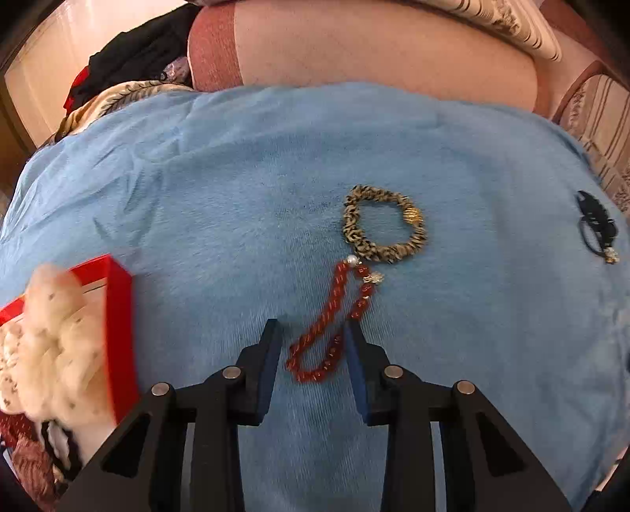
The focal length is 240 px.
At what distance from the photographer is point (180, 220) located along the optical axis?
159 millimetres

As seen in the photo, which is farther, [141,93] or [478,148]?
[141,93]

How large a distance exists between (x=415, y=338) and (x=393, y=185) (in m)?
0.113

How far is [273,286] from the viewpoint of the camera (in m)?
0.134

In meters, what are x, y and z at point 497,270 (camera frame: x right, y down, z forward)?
(0.134, 0.005, 0.138)

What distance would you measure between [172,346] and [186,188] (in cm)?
12.6

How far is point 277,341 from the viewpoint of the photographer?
10.7 centimetres

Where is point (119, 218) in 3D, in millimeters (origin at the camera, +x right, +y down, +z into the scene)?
(-171, -40, 161)

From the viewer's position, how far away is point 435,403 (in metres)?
0.059

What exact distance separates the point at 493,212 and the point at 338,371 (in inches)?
7.12

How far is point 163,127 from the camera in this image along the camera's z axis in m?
0.233

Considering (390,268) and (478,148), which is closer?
(390,268)

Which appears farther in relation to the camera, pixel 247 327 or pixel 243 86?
pixel 243 86

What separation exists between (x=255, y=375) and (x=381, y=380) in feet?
0.142

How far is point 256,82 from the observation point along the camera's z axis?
302 mm

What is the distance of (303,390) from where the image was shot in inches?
4.33

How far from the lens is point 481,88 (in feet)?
0.932
